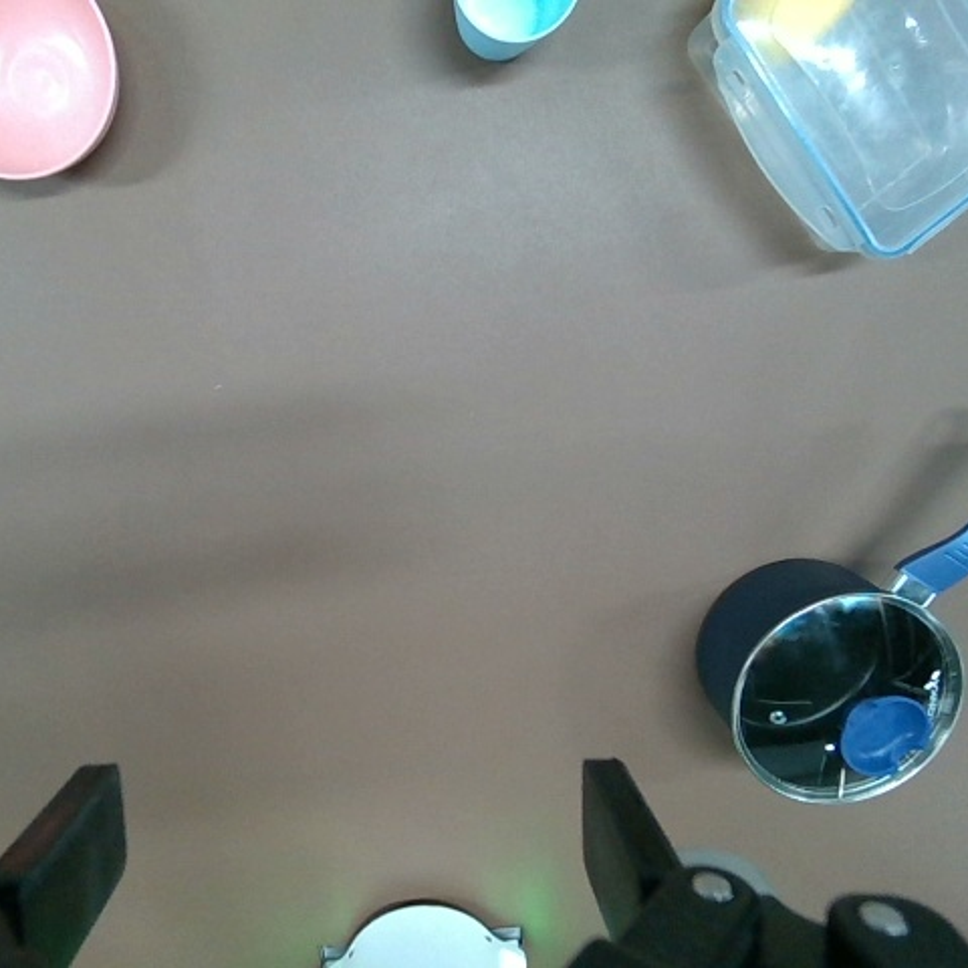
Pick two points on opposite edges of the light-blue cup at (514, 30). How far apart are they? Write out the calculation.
True size ≈ 6.1 cm
Edges: (458, 30), (555, 30)
Apparent size = 555 - 458 = 97 px
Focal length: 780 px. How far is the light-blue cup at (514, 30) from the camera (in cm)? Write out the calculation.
Depth = focal length × true size / apparent size = 780 × 6.1 / 97 = 49.1 cm
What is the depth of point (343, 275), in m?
0.566
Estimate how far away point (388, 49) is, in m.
0.527
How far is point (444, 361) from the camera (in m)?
0.583
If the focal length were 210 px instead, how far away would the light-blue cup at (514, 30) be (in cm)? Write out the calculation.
Depth = focal length × true size / apparent size = 210 × 6.1 / 97 = 13.2 cm
